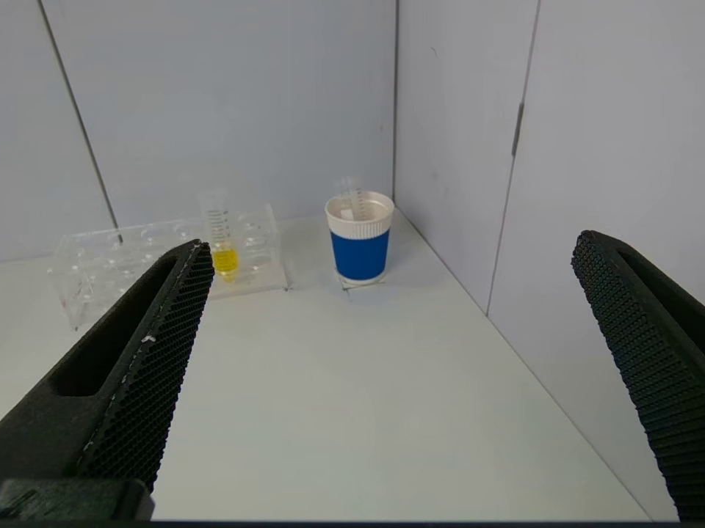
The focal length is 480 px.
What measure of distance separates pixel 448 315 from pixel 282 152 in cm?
32.0

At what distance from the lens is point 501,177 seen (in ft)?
1.440

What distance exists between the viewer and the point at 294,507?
34.3 cm

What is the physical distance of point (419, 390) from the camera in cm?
43.2

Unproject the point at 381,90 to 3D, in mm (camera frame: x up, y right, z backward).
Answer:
(235, 39, -650)

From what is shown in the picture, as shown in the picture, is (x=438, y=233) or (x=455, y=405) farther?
(x=438, y=233)

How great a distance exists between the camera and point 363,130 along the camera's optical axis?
67.3 cm

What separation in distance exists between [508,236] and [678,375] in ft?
1.236

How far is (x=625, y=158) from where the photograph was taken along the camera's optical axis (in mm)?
297

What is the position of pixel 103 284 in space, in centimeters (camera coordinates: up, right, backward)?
(-2.2, -26.8, -51.6)

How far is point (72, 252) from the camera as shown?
1.709ft

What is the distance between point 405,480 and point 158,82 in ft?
1.674

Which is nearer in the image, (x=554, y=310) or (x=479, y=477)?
(x=479, y=477)

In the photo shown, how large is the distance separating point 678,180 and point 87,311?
54.0cm

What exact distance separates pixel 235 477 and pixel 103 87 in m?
0.460

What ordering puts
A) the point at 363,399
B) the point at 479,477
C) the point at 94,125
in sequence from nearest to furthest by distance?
the point at 479,477
the point at 363,399
the point at 94,125

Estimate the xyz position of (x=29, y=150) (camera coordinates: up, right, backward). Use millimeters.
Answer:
(134, -383, -567)

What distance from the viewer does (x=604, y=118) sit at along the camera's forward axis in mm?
309

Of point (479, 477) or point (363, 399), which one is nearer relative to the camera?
point (479, 477)

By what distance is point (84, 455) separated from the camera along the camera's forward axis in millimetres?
68

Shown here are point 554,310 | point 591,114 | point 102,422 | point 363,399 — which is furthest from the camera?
point 363,399

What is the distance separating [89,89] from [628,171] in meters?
0.558

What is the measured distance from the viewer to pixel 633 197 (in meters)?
0.297
